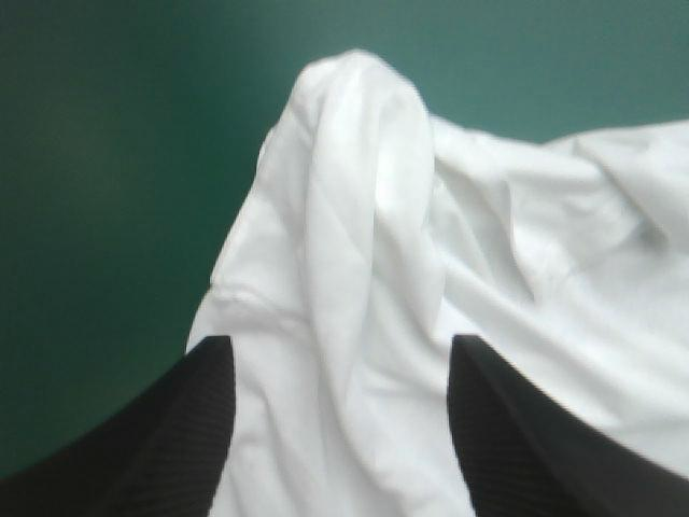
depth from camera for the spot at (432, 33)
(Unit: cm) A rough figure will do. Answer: About 33 cm.
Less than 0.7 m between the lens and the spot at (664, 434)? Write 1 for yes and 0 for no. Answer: 1
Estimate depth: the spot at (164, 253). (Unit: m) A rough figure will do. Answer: About 0.33 m.
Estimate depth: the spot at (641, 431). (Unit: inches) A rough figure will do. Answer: About 11 in.
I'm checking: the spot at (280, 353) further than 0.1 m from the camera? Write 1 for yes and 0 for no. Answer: 1
